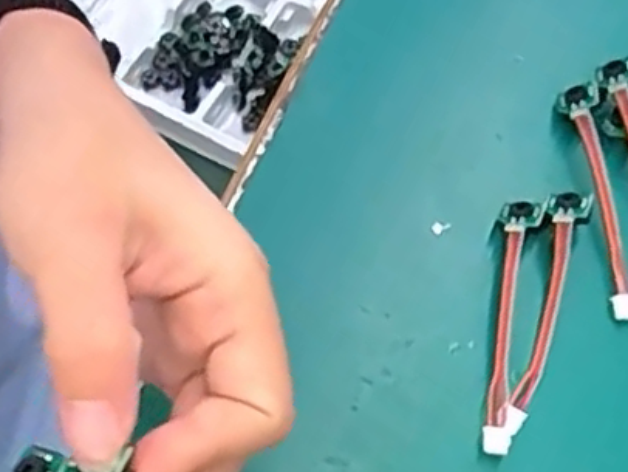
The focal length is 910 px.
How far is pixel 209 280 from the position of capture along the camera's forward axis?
209mm

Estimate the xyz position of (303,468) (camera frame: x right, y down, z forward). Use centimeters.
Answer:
(-0.3, 7.3, 28.6)

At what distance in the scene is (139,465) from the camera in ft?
0.648

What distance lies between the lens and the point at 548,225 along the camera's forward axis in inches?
12.31

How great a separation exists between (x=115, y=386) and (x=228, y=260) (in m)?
0.041

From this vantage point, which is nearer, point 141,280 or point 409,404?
point 141,280

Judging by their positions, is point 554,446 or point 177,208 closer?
point 177,208

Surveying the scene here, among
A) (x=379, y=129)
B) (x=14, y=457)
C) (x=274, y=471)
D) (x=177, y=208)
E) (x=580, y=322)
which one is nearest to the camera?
(x=177, y=208)

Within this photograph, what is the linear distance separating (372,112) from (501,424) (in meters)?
0.554

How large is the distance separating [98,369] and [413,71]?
652mm

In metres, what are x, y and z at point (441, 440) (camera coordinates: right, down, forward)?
(0.041, 0.066, 0.296)

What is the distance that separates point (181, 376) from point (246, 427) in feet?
0.091

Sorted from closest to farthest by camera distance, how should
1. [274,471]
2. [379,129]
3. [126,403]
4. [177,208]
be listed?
[126,403]
[177,208]
[274,471]
[379,129]

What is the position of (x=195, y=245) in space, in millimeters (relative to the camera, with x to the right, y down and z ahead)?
(-28, 2, 212)

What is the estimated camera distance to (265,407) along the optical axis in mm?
206

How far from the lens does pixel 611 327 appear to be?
31.5 cm

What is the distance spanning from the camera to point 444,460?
0.294 m

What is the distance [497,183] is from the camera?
2.522 feet

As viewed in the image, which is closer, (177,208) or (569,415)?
(177,208)

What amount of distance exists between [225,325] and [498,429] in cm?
11.8

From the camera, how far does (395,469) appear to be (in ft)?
0.952

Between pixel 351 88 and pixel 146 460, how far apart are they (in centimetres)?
65.3

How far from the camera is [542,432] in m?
0.299
